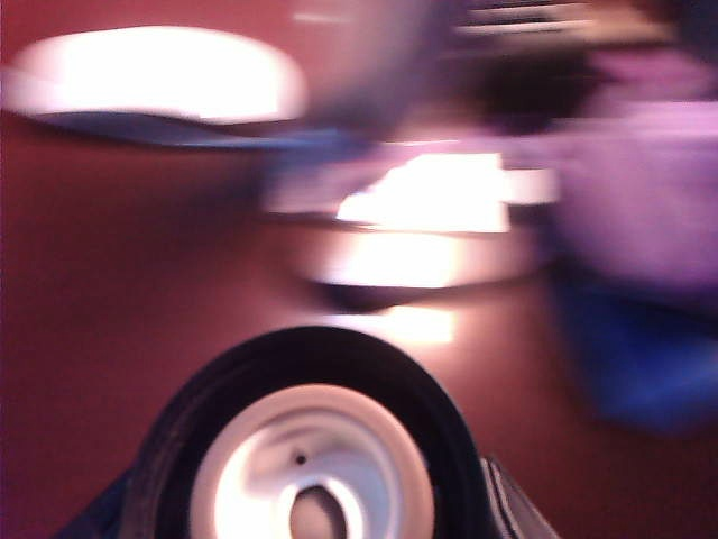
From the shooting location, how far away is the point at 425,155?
304 mm

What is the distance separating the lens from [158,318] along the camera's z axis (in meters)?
0.216

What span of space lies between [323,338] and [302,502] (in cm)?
3.0

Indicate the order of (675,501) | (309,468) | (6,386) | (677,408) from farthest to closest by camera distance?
1. (677,408)
2. (675,501)
3. (6,386)
4. (309,468)

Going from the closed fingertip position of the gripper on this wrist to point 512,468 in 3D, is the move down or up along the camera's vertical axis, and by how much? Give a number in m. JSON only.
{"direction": "down", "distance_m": 0.052}

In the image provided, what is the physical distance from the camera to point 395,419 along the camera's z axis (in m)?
0.096

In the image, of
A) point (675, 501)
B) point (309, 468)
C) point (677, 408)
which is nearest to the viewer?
point (309, 468)

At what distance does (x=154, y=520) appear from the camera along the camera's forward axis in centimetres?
8.6

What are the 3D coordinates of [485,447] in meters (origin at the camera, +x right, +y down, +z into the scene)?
(0.054, 0.080, 0.229)

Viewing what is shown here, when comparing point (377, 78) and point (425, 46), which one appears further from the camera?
point (377, 78)

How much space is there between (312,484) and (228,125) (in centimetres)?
22.4

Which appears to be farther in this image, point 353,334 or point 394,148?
point 394,148

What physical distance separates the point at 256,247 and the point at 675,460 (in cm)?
23.3

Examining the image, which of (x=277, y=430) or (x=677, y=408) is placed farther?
(x=677, y=408)

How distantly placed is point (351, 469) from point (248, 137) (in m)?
0.226

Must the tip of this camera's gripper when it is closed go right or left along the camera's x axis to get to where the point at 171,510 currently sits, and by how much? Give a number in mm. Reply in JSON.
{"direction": "left", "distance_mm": 24}

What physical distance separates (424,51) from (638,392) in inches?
8.13

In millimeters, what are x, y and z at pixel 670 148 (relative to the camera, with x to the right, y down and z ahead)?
(143, -56, 241)

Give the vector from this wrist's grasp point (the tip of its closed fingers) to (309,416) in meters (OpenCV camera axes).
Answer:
(-0.002, -0.009, 0.001)

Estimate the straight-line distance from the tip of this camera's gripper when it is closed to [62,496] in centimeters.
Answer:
12.9

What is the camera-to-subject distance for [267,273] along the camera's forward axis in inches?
9.52

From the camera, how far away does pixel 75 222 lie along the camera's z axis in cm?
22.8

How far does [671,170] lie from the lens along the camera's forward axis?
0.790ft

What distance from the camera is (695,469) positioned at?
256mm

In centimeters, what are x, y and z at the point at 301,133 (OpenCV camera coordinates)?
(-3.6, -7.6, 28.7)

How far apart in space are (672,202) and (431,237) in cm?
11.6

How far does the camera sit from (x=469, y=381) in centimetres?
24.3
